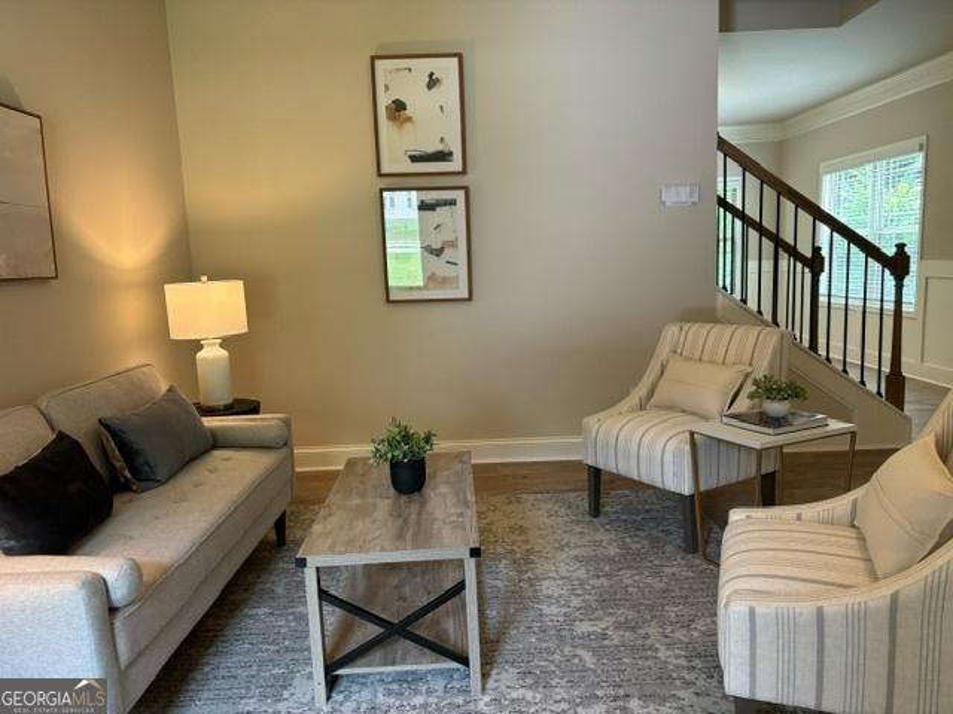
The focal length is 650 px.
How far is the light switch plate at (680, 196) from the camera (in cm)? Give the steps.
Opposite edges: (660, 195), (700, 193)
Real size ≈ 23.3 cm
Size in pixels = √((700 - 660)² + (195 - 193)²) = 40 px
Distance = focal length · real size / size in pixels = 650 · 23.3 / 40 = 378.6 cm
